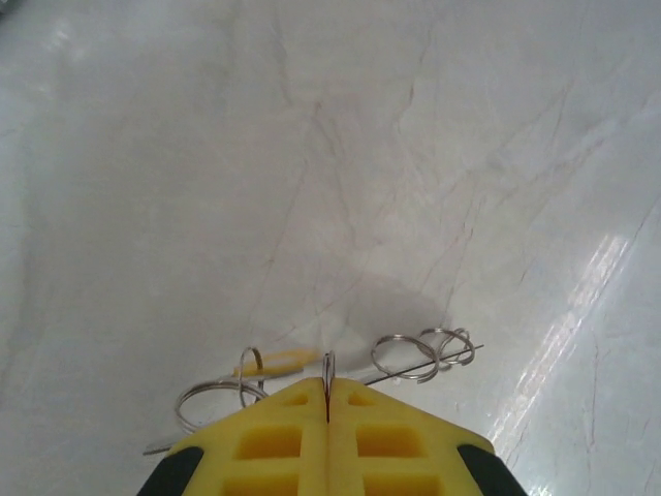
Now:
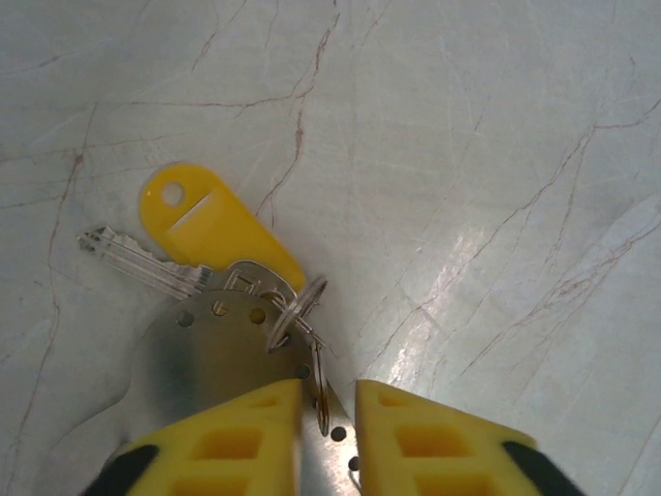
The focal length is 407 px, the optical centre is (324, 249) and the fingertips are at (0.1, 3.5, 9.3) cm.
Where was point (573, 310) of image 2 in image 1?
[564, 177]
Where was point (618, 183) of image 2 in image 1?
[590, 110]
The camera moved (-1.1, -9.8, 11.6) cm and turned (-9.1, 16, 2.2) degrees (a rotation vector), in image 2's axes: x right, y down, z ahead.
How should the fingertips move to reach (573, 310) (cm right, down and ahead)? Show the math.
Match in image 1: (564, 177)
Lens distortion: small
Corrected for the turn = (564, 177) rotated by (9.1, -16, -2.2) degrees = (432, 113)
Disparity in y = 113 - 310 = -197 px
Pixels from centre = 113 - 249 = -136 px
Depth = (focal length × move down - pixels from centre × move ahead) / disparity = (407 × (-9.8) - (-136) × 11.6) / (-197) = (-3988.6 - (-1577.6)) / (-197) = -2411 / (-197) = 12.2 cm
Right of the camera ≈ 7.6 cm
Down from the camera ≈ 1.9 cm
From the fingertips = (right, down, depth) - fingertips = (7.6, 1.9, 12.2) - (0.1, 3.5, 9.3) = (7.5, -1.6, 2.9) cm
Is that point where the fingertips would close? no
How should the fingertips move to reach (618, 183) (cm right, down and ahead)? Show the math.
Match in image 1: (590, 110)
Lens distortion: small
Corrected for the turn = (590, 110) rotated by (9.1, -16, -2.2) degrees = (455, 49)
Disparity in x = 455 - 618 = -163 px
Pixels from centre = 455 - 324 = 131 px
Depth = (focal length × move right - pixels from centre × move ahead) / disparity = (407 × (-1.1) - 131 × 11.6) / (-163) = (-447.7 - 1519.6) / (-163) = -1967.3 / (-163) = 12.1 cm
Right of the camera = (x - centre x) × depth / focal length = (618 - 324) × 12.1 / 407 = 8.7 cm
Down from the camera = (y - centre y) × depth / focal length = (183 - 249) × 12.1 / 407 = -2.0 cm
From the fingertips = (right, down, depth) - fingertips = (8.7, -2.0, 12.1) - (0.1, 3.5, 9.3) = (8.6, -5.5, 2.8) cm
Is that point where the fingertips would close? no
